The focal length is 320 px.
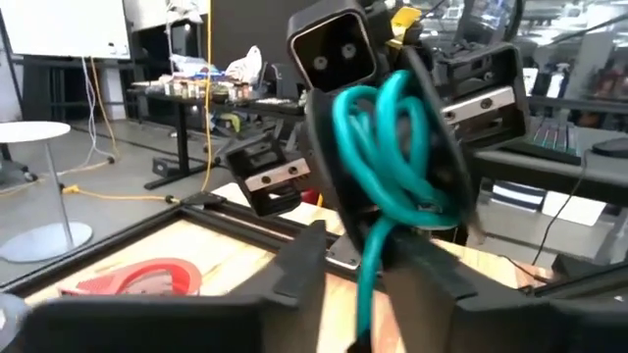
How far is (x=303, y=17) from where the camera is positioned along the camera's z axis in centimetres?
19.1

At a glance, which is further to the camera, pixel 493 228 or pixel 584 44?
pixel 584 44

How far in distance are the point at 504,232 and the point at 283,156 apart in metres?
2.55

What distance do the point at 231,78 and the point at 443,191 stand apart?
2.33 meters

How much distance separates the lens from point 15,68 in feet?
10.76

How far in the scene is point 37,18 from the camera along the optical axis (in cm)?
315.3

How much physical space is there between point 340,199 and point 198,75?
2384 mm

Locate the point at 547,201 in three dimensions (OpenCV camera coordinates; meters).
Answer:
(1.844, 0.173, 2.522)

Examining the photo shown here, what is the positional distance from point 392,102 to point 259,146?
125mm

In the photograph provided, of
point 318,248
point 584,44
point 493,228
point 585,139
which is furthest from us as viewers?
point 584,44

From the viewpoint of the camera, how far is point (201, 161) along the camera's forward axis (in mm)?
3217

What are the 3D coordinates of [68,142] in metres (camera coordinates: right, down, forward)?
(-2.823, -0.423, 3.568)

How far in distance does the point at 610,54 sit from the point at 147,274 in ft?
12.93

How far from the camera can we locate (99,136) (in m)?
3.86

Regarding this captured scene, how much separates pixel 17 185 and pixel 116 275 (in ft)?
9.98

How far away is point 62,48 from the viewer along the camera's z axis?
3.38 meters

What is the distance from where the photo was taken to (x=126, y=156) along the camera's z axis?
3.29 m

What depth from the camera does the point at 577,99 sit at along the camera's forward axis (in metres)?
2.98

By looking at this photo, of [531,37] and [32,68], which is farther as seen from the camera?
[32,68]

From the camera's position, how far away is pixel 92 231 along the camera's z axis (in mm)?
1920

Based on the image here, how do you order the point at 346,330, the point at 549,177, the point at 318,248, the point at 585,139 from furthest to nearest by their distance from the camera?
the point at 585,139
the point at 549,177
the point at 346,330
the point at 318,248

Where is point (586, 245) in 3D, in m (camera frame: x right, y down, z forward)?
(1.871, 0.457, 2.183)

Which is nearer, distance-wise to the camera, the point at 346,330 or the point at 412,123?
the point at 412,123
